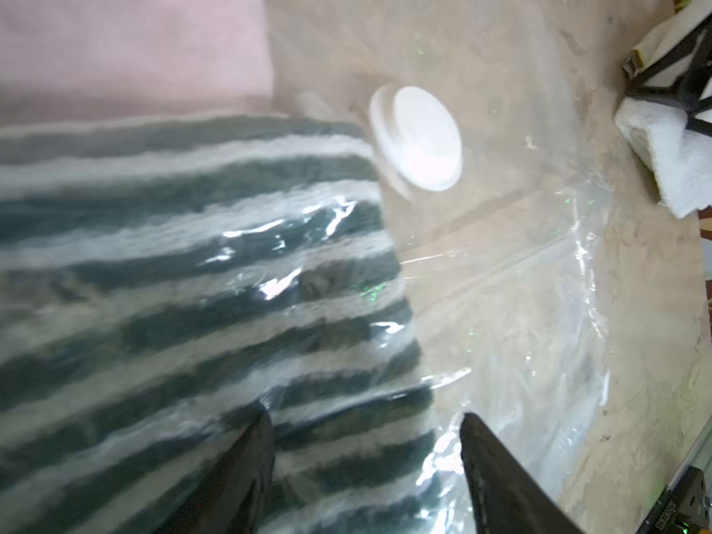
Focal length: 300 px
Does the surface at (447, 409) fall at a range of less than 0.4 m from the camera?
Yes.
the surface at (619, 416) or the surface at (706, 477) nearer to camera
The surface at (619, 416).
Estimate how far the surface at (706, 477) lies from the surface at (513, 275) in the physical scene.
0.460 m.
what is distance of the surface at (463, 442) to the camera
0.093 m.
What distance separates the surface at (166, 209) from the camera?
0.077 m.
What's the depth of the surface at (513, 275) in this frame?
0.208 m.
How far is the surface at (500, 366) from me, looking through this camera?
0.201 m.
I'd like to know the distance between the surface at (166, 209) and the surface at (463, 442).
0.105 m.
